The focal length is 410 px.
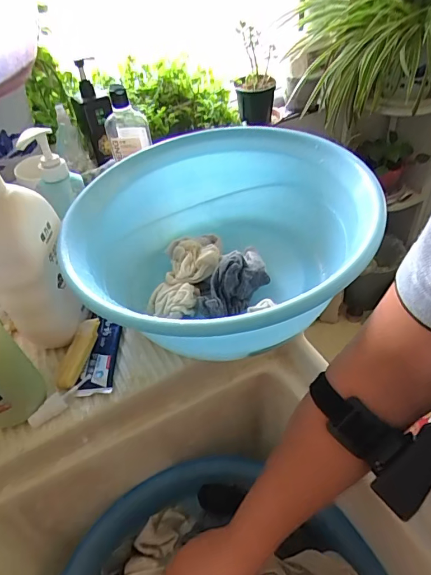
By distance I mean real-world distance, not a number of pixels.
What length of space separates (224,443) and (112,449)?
0.163 metres

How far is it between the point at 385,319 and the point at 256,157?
0.343 meters

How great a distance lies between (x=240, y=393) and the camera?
52.4cm

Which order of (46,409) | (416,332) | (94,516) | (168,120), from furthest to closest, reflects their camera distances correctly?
(168,120) > (94,516) > (46,409) > (416,332)

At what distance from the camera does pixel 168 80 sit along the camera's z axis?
1186 millimetres

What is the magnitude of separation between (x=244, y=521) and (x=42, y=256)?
331 mm

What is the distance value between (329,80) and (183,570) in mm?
1384

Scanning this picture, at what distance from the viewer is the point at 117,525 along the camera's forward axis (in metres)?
0.498

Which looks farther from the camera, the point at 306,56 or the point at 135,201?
the point at 306,56

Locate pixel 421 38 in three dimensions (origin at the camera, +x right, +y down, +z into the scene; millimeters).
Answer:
(579, -701, 1152)

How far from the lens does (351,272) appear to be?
0.355m

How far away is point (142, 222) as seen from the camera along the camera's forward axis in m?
0.585

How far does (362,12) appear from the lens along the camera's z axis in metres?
1.223

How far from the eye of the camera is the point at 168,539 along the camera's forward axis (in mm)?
489

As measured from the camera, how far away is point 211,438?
546 millimetres

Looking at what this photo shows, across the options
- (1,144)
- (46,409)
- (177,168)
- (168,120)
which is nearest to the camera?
(46,409)

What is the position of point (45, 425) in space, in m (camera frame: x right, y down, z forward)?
(-0.179, 0.145, 0.431)

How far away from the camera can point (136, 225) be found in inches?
22.83

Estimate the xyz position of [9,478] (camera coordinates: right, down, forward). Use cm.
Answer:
(-21.3, 19.8, 42.3)

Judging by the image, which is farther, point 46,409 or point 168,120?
point 168,120

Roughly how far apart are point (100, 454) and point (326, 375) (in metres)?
0.269

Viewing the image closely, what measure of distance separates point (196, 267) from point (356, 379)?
0.252 meters

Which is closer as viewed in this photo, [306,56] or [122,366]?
[122,366]
